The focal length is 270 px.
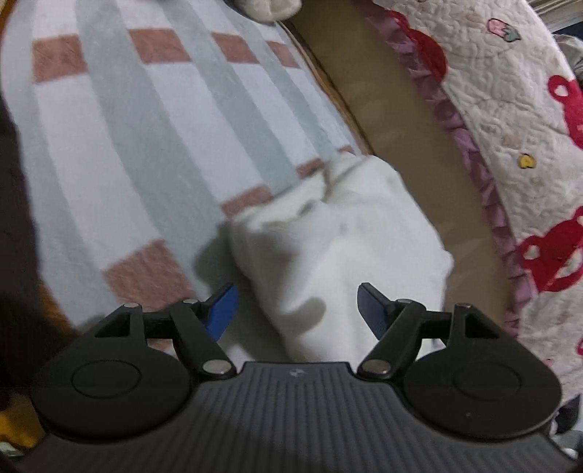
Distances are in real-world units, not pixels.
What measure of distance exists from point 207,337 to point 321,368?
36mm

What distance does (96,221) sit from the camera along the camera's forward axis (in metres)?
0.141

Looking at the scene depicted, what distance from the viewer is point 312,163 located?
360 mm

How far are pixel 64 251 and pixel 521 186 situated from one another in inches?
26.42

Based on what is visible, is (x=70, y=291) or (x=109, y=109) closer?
(x=70, y=291)

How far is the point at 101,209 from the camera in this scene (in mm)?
146

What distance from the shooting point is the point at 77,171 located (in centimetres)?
13.8

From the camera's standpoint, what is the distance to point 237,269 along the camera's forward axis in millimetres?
215

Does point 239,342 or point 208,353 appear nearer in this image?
point 208,353

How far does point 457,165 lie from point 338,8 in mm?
441

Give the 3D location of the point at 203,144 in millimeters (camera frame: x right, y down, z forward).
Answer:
(-83, -74, 231)

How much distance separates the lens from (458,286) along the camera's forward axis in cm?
56.3

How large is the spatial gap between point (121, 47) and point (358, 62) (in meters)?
0.487

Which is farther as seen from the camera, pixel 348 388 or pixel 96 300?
pixel 96 300

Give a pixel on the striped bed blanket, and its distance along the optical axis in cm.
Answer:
(146, 146), 18.6 cm

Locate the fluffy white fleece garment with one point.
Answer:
(339, 247)

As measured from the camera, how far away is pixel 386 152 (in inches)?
22.05

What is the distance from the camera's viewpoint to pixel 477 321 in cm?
7.5

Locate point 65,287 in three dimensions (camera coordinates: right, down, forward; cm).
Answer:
(-13.4, 3.6, 11.4)
